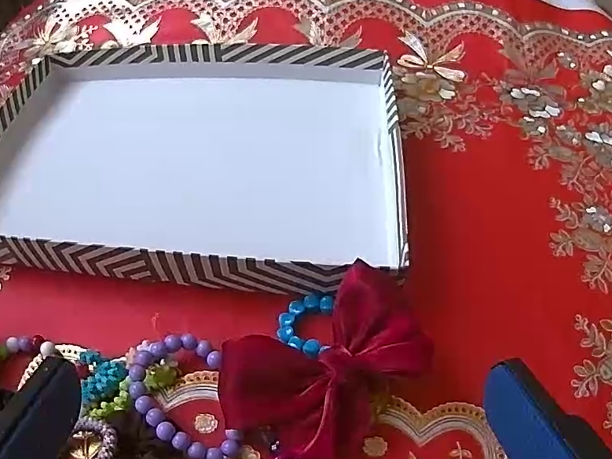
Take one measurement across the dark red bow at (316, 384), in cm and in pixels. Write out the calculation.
Real span ≈ 10.3 cm
Opposite edges: (238, 433), (417, 322)
Span in pixels = √((417 - 238)² + (433 - 322)²) = 211 px
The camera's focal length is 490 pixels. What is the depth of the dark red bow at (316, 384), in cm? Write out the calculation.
Depth = focal length · real span / span in pixels = 490 · 10.3 / 211 = 23.9 cm
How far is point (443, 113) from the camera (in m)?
0.390
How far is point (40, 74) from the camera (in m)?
0.412
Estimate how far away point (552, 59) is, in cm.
43.4
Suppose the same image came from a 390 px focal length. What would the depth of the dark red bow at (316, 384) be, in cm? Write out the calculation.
Depth = focal length · real span / span in pixels = 390 · 10.3 / 211 = 19.0 cm
